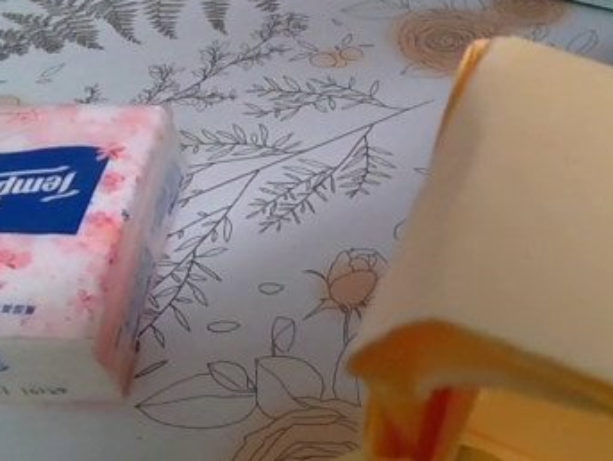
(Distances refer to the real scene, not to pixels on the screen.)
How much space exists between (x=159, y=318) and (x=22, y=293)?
37mm

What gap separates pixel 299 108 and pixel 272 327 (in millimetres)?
86

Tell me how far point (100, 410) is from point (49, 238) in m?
0.039

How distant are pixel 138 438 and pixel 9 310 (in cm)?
3.7

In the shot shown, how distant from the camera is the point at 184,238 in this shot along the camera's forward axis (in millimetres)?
191

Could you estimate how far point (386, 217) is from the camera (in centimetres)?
19.3

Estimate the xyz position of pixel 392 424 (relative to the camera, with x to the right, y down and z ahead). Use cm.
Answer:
(0.7, 1.6, 5.8)

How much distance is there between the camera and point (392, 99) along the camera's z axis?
22.9 centimetres

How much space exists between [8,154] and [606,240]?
0.158 meters

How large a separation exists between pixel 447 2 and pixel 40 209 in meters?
0.180

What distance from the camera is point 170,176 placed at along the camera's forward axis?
19.0 cm

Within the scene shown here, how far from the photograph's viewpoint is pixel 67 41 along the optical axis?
26.0cm

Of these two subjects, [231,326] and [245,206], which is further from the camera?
[245,206]

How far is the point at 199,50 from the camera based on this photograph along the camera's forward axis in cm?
25.4

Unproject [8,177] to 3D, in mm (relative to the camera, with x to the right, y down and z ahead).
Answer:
(-67, -12, 169)

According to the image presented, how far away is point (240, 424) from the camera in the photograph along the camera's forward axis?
153mm

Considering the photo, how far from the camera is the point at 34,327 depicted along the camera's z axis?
0.140 metres

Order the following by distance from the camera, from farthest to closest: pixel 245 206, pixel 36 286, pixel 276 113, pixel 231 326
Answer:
pixel 276 113 → pixel 245 206 → pixel 231 326 → pixel 36 286

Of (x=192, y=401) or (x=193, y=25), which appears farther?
(x=193, y=25)

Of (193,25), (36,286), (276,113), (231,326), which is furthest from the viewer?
(193,25)

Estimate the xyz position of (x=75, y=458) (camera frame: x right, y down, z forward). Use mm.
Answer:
(-47, 47, 151)

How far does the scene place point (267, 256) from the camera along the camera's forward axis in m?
0.186

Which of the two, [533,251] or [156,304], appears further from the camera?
[156,304]
